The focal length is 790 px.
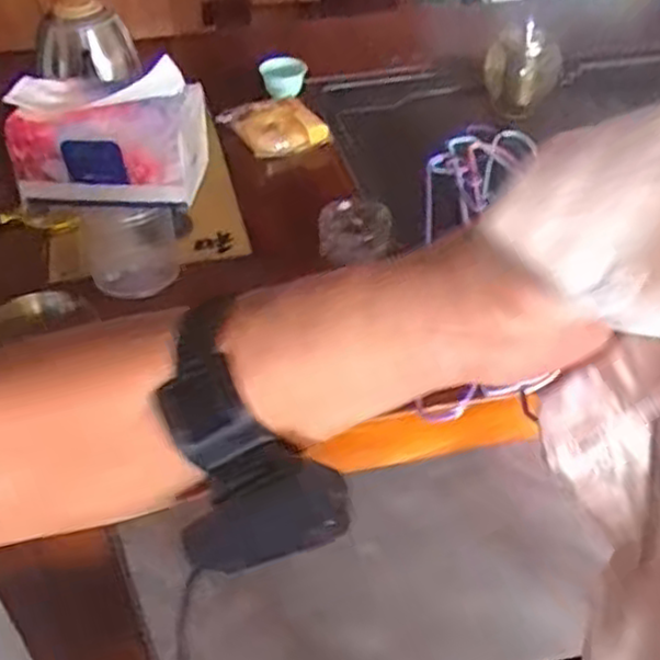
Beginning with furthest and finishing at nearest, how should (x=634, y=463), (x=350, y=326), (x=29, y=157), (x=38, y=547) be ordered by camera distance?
1. (x=38, y=547)
2. (x=29, y=157)
3. (x=634, y=463)
4. (x=350, y=326)

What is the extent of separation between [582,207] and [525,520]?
1.161 meters

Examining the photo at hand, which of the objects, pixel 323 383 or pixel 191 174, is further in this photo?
pixel 191 174

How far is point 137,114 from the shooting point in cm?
61.7

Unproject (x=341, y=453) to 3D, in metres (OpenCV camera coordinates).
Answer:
(0.009, 0.098, 0.632)

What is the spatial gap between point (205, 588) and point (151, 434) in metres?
0.932

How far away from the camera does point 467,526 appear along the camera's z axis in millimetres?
1309

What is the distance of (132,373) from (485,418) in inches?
14.57

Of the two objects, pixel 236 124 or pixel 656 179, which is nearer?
pixel 656 179

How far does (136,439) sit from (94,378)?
0.032 m

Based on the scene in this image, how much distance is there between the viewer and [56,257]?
0.839 m

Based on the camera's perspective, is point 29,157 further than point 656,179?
Yes

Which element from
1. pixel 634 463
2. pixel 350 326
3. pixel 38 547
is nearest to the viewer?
pixel 350 326

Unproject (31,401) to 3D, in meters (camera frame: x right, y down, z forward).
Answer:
(-0.128, 0.031, 0.334)

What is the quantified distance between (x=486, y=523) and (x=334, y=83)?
73.7cm

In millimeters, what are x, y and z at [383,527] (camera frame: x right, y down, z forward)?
(86, 319, 1278)

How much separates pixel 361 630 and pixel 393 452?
675mm

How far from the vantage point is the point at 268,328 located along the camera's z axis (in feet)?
1.065

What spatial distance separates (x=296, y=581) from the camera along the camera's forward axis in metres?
1.224

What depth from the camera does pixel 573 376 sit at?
0.342 meters

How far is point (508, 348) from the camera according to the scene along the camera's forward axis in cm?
29.9

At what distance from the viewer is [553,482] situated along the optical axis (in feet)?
4.390

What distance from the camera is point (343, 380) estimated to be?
0.317 m
